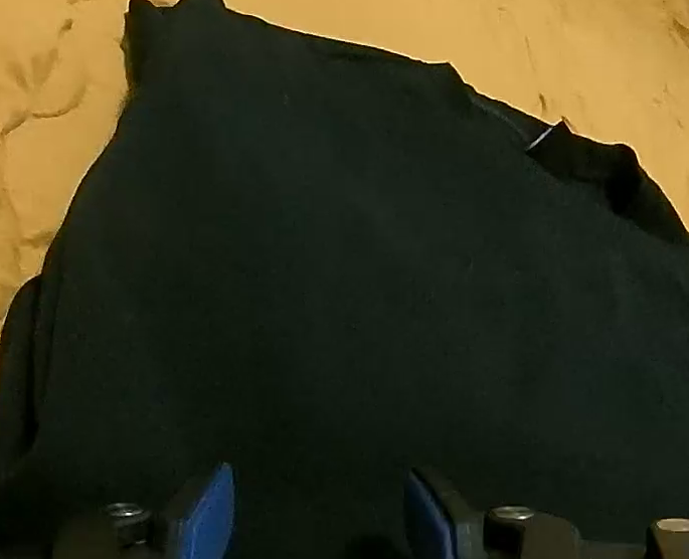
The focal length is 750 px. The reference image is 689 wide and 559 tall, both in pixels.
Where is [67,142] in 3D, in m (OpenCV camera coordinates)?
(-0.091, -0.046, 0.233)

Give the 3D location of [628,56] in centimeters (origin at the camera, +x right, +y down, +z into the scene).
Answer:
(36.8, -29.0, 89.5)

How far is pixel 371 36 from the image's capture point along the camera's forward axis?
44.3 centimetres

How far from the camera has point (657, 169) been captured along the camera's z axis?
1.957 ft

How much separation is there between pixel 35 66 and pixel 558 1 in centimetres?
80.4

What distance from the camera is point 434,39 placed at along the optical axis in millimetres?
502

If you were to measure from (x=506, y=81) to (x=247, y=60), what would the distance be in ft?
0.932

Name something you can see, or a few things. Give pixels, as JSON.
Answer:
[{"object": "black garment", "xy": [364, 277]}]

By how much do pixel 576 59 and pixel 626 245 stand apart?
0.392 meters

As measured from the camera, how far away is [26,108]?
0.746 feet

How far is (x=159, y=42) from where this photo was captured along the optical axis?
0.276 m

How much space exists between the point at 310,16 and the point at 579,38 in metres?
0.486

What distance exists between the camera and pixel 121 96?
0.270m

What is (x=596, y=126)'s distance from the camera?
573 millimetres

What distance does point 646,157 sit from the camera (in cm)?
60.1
